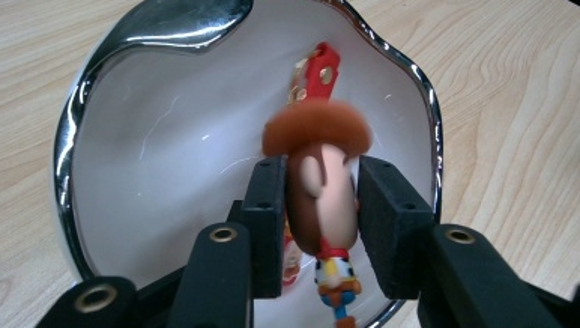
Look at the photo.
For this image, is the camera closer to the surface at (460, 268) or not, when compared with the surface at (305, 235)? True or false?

true

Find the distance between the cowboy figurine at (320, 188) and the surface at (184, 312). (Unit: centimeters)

approx. 6.1 centimetres

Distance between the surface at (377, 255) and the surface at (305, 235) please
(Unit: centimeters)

approx. 2.3 centimetres

